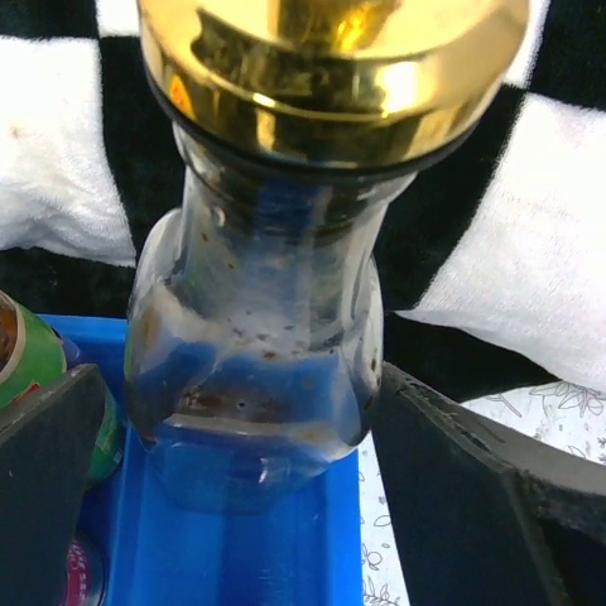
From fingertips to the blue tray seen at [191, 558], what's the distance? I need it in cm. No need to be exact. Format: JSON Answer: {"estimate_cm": 16}
